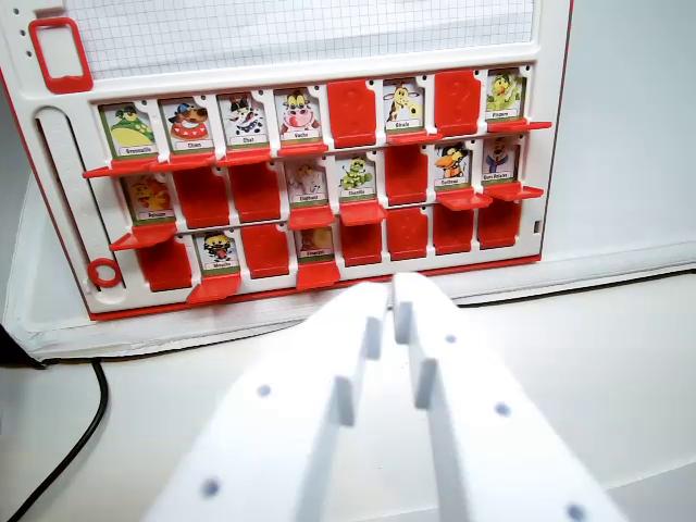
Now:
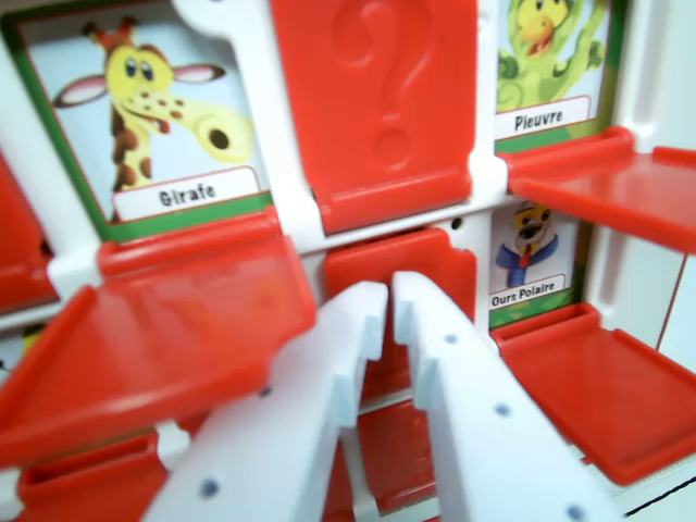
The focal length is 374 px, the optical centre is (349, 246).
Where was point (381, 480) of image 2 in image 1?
[437, 236]
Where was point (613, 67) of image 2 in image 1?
[523, 100]
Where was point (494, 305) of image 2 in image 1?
[484, 178]
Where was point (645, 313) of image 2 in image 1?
[538, 186]
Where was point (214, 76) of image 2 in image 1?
[417, 95]
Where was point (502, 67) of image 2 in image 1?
[489, 98]
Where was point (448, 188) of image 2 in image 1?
[470, 128]
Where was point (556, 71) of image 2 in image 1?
[505, 100]
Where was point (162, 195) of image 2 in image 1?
[397, 123]
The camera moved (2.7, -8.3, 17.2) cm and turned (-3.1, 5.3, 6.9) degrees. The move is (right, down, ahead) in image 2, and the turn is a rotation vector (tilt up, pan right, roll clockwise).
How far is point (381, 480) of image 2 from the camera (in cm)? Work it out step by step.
Match in image 1: (437, 236)
Lens distortion: small
With the camera's turn undone = (437, 236) rotated by (3.1, -5.3, -6.9) degrees = (398, 208)
Shift in y = 208 - 480 = -272 px
Pixels from centre = 208 - 246 = -38 px
Depth = (focal length × move down - pixels from centre × move ahead) / shift = (374 × (-8.3) - (-38) × 17.2) / (-272) = (-3104.2 - (-653.6)) / (-272) = -2450.6 / (-272) = 9.0 cm
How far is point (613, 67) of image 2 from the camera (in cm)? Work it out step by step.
Match in image 1: (523, 100)
Lens distortion: small
With the camera's turn undone = (523, 100) rotated by (3.1, -5.3, -6.9) degrees = (467, 64)
Shift in x = 467 - 613 = -146 px
Pixels from centre = 467 - 349 = 118 px
Depth = (focal length × move right - pixels from centre × move ahead) / shift = (374 × 2.7 - 118 × 17.2) / (-146) = (1009.8 - 2029.6) / (-146) = -1019.8 / (-146) = 7.0 cm
